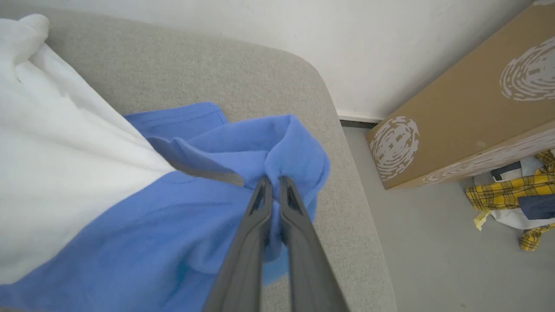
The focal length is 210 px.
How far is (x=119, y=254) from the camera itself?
138 mm

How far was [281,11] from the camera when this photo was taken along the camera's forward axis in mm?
437

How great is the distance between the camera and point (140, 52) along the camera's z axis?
0.267 metres

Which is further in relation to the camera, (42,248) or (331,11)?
(331,11)

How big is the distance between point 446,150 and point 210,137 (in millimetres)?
672

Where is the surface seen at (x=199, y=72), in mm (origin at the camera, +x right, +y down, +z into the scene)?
(-102, -110, 284)

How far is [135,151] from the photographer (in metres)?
0.167

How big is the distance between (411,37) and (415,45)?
3.6 centimetres

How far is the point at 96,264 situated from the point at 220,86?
227 millimetres

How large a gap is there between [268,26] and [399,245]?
732mm

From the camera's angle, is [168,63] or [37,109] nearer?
[37,109]

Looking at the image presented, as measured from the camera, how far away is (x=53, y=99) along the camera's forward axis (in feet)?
0.539

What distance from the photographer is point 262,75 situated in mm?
334

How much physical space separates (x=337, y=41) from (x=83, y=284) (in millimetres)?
596

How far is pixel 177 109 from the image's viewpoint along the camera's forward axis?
23.4cm

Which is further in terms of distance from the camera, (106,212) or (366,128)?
(366,128)

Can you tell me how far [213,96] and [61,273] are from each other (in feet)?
0.704

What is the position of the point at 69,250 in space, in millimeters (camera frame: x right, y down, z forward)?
(-137, 63, 136)

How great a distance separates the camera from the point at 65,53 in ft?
0.748

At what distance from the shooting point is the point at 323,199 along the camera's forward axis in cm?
26.1

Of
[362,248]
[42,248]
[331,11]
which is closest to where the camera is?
[42,248]

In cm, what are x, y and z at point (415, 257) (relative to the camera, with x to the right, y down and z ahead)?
(44.2, 32.7, 66.6)

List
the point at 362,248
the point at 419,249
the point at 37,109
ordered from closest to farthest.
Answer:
the point at 37,109 < the point at 362,248 < the point at 419,249
